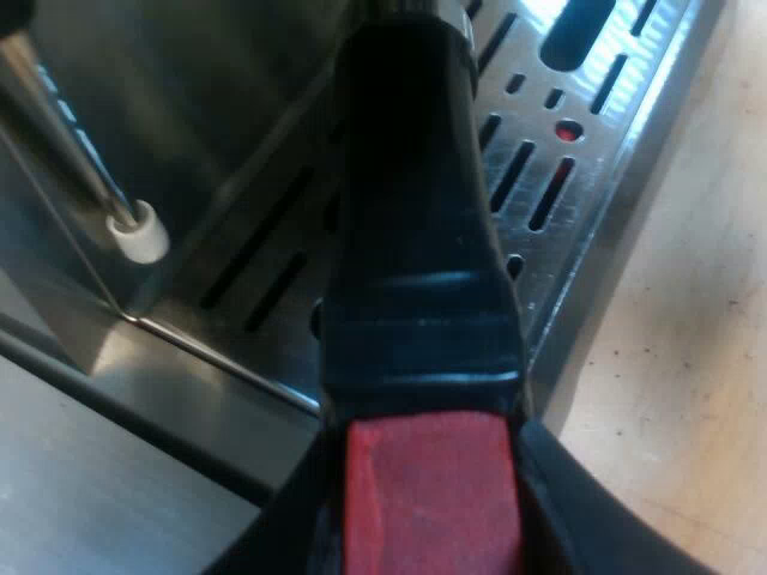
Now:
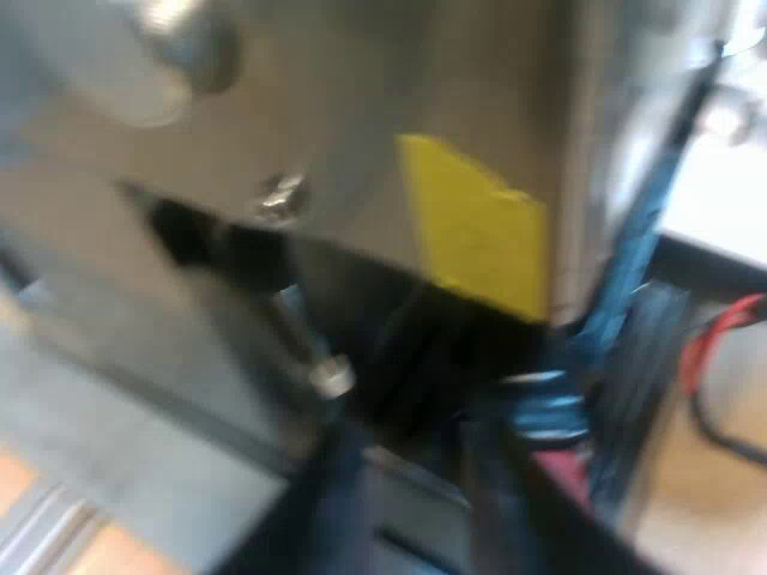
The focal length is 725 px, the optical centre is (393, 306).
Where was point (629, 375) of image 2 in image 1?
[565, 256]
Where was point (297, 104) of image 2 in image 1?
out of view
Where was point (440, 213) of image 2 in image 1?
out of view
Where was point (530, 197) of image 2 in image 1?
out of view
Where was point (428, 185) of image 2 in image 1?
out of view
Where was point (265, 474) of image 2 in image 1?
on the gripper
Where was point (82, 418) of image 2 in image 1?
out of view
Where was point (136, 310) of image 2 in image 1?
out of view
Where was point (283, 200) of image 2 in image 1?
out of view
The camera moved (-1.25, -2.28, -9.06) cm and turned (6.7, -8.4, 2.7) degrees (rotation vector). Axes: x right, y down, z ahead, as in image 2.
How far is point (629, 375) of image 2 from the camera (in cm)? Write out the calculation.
Same point in image 1: (565, 256)
Lens distortion: small
Corrected for the turn = (565, 256) rotated by (-6.7, 8.4, -2.7) degrees = (681, 330)
Shift in x = 681 - 629 = 52 px
Pixels from centre = 681 - 393 = 288 px
Depth = (focal length · move right - pixels from centre · move ahead) / shift = (725 · (-1.25) - 288 · (-9.06)) / 52 = (-906.25 - (-2609.28)) / 52 = 1703.03 / 52 = 32.8 cm
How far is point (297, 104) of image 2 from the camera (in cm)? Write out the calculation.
Same point in image 1: out of view, so can't triangulate
Depth ≈ 13.2 cm
